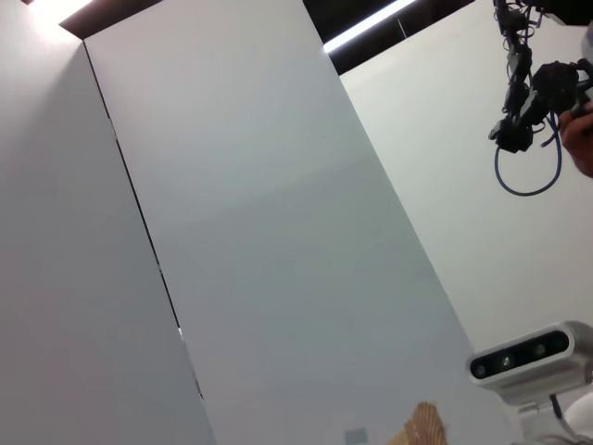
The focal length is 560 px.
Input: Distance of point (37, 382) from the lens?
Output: roughly 0.68 meters
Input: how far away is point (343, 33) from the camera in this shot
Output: roughly 3.50 meters
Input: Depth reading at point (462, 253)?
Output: roughly 2.02 meters
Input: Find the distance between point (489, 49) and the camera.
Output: roughly 2.18 meters
